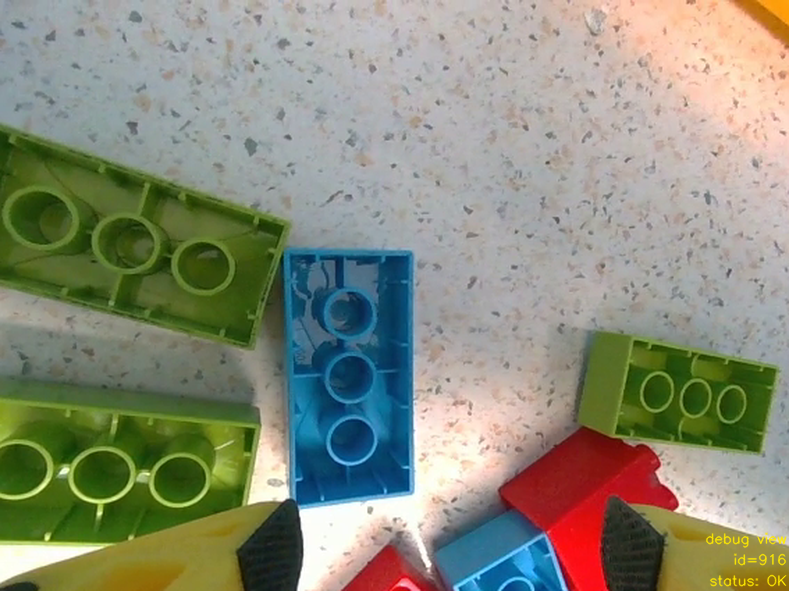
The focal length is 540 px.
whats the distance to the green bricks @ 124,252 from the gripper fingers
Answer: The gap between the jaw tips and the green bricks @ 124,252 is about 10.0 centimeters.
